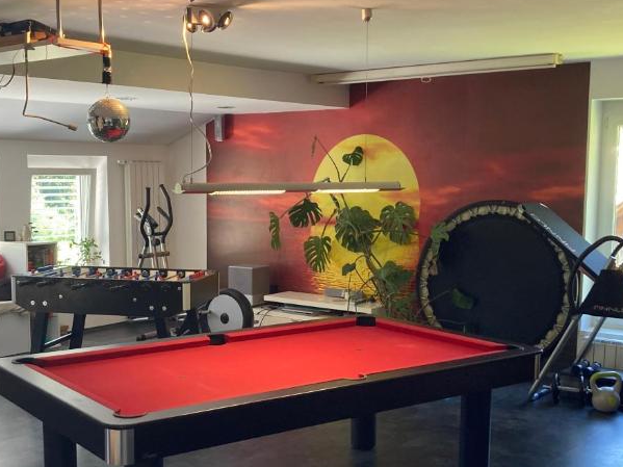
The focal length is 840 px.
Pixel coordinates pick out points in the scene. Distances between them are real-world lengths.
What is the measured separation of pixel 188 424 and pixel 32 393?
837 millimetres

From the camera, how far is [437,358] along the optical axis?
4.37 m

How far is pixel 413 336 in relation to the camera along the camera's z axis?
16.4 feet

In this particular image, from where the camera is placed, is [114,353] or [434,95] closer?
[114,353]

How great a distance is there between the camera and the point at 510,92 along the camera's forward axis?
285 inches

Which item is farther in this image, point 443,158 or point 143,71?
point 443,158

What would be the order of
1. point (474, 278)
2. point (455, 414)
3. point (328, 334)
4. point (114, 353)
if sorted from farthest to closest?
point (474, 278) > point (455, 414) > point (328, 334) > point (114, 353)

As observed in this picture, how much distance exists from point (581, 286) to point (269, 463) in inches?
131

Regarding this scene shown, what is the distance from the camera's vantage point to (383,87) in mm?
7986

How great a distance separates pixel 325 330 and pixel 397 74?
2.96 m

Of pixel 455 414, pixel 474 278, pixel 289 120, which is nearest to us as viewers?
pixel 455 414

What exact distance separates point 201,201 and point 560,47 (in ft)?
15.7

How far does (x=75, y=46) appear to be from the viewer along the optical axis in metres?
4.07

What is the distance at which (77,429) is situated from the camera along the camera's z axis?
10.4 feet

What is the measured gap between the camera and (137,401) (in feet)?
11.2

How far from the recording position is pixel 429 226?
7.78 metres

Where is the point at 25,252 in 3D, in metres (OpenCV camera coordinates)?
(-2.79, 0.18, 8.08)

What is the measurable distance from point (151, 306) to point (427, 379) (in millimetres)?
3258

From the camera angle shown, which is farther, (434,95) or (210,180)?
(210,180)

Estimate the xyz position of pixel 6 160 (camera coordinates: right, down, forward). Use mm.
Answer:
(-3110, -742, 8498)

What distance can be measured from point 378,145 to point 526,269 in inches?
74.1

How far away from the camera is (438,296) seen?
7.62 meters

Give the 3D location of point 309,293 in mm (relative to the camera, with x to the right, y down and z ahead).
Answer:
(-24, 623, 8628)
